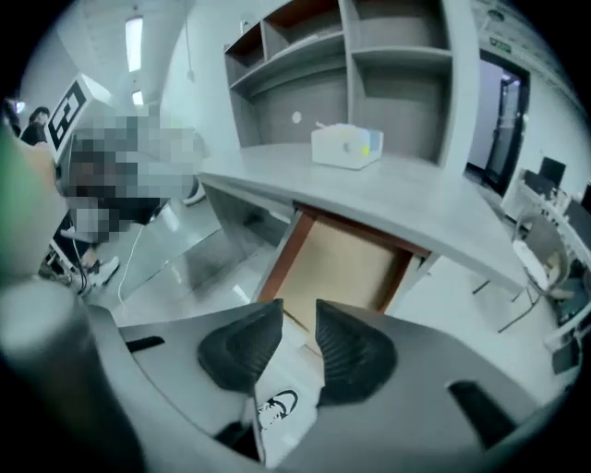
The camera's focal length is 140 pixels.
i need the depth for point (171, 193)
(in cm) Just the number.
9.7

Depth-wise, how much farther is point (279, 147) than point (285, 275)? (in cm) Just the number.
19.0

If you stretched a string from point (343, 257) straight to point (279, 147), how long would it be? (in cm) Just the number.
44.1

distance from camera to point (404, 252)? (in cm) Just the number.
18.2

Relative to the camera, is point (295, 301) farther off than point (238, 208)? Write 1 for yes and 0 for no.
0

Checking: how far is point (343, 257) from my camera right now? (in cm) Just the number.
22.8

